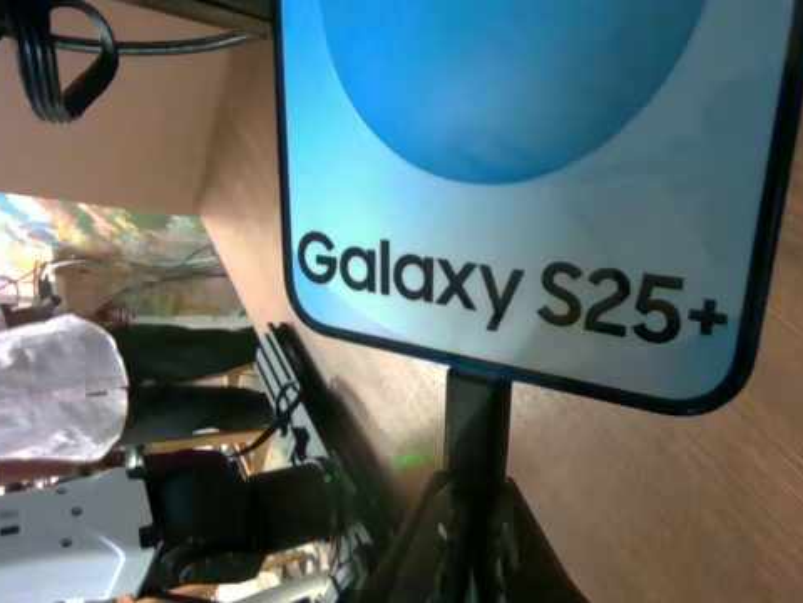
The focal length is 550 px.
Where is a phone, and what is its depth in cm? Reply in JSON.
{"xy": [537, 144], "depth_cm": 7.2}
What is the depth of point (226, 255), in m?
0.712
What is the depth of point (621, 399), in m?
0.074
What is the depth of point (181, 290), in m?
2.752
